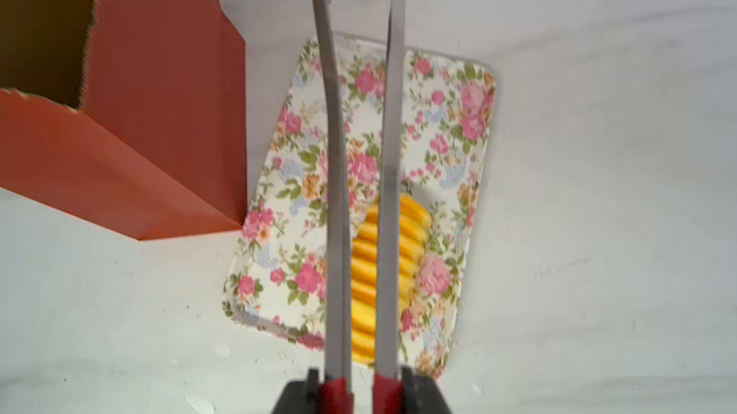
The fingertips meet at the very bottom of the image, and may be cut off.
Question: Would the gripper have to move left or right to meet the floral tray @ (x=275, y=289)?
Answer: Compared with the jaws, the floral tray is off to the left.

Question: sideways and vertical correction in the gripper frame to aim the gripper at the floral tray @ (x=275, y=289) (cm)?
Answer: In the end effector's frame, pointing the fingers straight at the floral tray @ (x=275, y=289) calls for a shift of 8.0 cm left and 22.7 cm down.

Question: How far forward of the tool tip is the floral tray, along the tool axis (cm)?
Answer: The along-axis distance from the fingertips to the floral tray works out to 27.5 cm.

